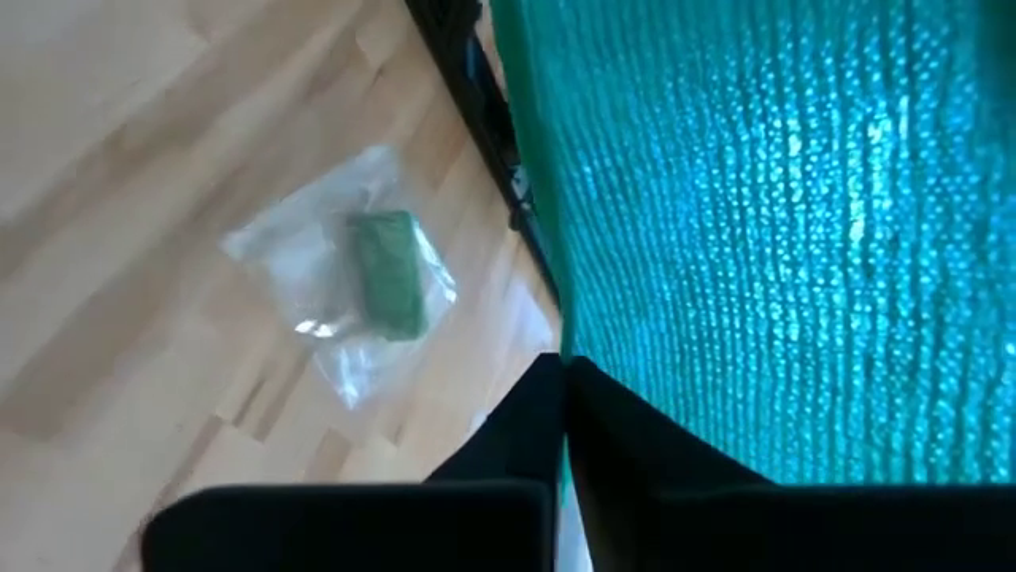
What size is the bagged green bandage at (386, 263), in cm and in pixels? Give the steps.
Real size ≈ 10.4 cm
Endpoints: (380, 211), (395, 341)
Size in the image = √((395 - 380)² + (341 - 211)²) = 131 px
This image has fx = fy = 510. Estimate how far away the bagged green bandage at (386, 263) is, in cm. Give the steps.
Depth = focal length · real size / size in the image = 510 · 10.4 / 131 = 40.5 cm
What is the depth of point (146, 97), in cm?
26.9
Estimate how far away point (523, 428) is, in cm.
7.2
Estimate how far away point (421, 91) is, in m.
0.496
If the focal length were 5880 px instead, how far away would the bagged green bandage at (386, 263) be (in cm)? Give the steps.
Depth = focal length · real size / size in the image = 5880 · 10.4 / 131 = 466.8 cm
